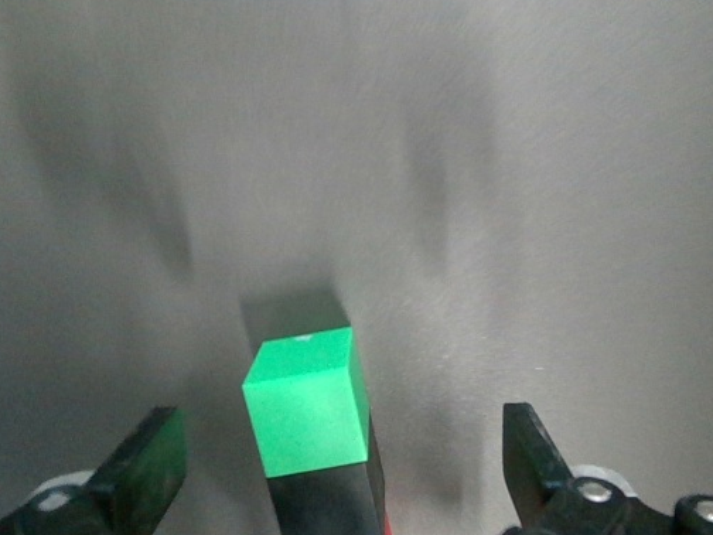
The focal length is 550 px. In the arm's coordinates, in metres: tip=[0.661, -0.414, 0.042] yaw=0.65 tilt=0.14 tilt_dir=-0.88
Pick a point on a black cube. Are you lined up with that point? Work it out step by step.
Black cube: pixel (333, 513)
Going straight down, the gripper lands at: (344, 441)
Offset right in the image ≈ -0.005 m
Offset up in the image ≈ -0.024 m
Image right, in the arm's axes = (cos(yaw), sin(yaw)) = (cos(0.65), sin(0.65)) = (0.796, 0.605)
Image up, in the arm's axes = (-sin(yaw), cos(yaw)) = (-0.605, 0.796)
Move = offset right × image right + offset up × image up = -0.005 × (0.796, 0.605) + (-0.024) × (-0.605, 0.796) = (0.011, -0.022) m
Goal = tip + move = (0.661, -0.414) + (0.011, -0.022) = (0.672, -0.436) m
Distance to move = √(0.011² + (-0.022)²) = 0.025 m
Lined up (within 0.02 m)? 0.025 ≥ 0.02, so no
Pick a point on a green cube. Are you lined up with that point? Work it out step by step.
Green cube: pixel (302, 399)
Going straight down, the gripper lands at: (344, 441)
Offset right in the image ≈ -0.012 m
Offset up in the image ≈ 0.014 m
Image right, in the arm's axes = (cos(yaw), sin(yaw)) = (cos(0.65), sin(0.65)) = (0.796, 0.605)
Image up, in the arm's axes = (-sin(yaw), cos(yaw)) = (-0.605, 0.796)
Move = offset right × image right + offset up × image up = -0.012 × (0.796, 0.605) + 0.014 × (-0.605, 0.796) = (-0.018, 0.004) m
Goal = tip + move = (0.661, -0.414) + (-0.018, 0.004) = (0.643, -0.410) m
Distance to move = √((-0.018)² + 0.004²) = 0.018 m
Lined up (within 0.02 m)? 0.018 < 0.02, so yes
